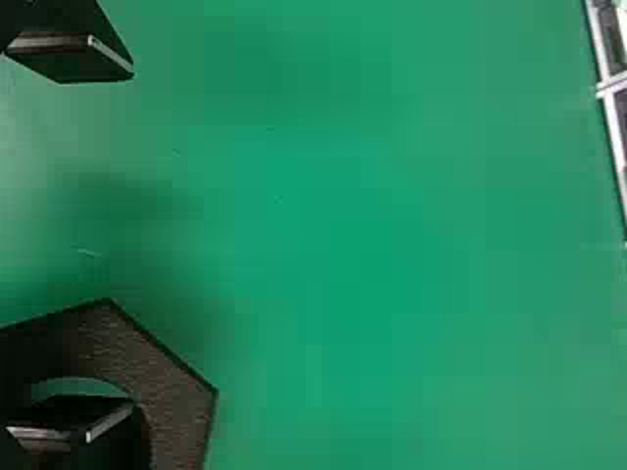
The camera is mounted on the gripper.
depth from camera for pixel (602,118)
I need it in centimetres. Depth: 42.3cm.
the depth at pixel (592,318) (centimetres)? Depth: 36.9cm.
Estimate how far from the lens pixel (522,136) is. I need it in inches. Its depth is about 14.2in.
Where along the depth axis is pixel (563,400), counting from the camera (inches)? That's 13.4in.
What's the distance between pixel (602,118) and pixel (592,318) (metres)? approx 0.211m
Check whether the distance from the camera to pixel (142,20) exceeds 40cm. no
